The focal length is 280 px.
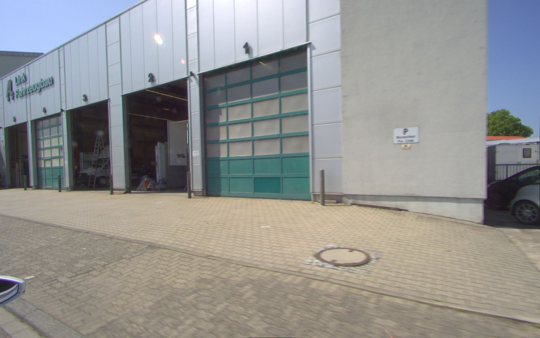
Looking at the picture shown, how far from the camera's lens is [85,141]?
28333 millimetres

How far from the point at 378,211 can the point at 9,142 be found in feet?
95.0

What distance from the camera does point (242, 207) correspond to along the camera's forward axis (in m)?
8.46

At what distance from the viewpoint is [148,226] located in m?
6.55

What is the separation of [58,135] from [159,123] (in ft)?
59.5

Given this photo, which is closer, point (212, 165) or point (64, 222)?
point (64, 222)

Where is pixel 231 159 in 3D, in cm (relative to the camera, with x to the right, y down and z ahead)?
(-148, -52, 1056)

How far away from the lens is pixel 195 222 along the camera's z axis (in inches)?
264

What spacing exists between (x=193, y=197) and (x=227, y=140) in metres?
2.70

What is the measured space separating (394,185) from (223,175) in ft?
20.3

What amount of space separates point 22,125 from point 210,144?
23.3 m

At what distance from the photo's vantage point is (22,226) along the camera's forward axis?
7152 mm

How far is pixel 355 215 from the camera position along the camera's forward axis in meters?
6.81

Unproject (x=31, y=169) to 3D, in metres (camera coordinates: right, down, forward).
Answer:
(-21.16, -0.35, 24.45)

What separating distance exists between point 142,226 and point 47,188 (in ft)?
57.3

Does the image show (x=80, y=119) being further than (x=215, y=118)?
Yes

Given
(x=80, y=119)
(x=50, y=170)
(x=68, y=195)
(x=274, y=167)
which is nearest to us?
(x=274, y=167)

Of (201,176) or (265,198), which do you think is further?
(201,176)

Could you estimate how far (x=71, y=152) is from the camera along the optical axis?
17.0 meters

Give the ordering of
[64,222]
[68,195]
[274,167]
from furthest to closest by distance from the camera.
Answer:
1. [68,195]
2. [274,167]
3. [64,222]

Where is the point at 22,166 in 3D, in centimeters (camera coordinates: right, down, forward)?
(-2146, -65, 2389)

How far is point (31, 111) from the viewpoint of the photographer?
1974 cm

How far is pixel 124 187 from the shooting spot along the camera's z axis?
45.8ft
